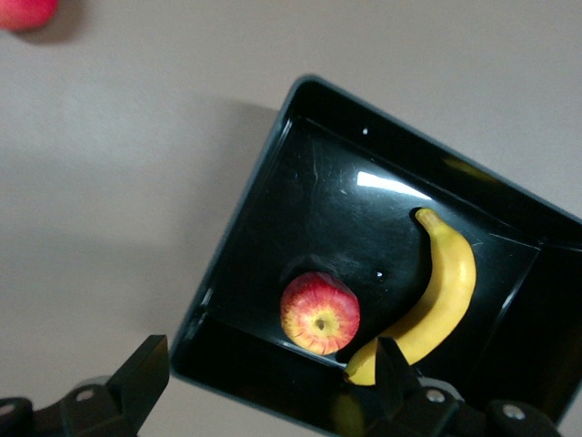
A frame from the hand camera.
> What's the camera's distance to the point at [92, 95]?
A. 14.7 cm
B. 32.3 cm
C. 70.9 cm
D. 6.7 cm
B
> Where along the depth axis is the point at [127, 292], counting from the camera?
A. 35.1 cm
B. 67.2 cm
A
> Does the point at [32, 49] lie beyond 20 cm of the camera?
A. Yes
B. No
A
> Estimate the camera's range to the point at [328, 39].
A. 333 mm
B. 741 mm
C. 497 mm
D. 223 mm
A
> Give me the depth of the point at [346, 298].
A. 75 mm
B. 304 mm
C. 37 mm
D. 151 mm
B
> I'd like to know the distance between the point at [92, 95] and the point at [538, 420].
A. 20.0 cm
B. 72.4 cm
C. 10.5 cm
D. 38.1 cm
D
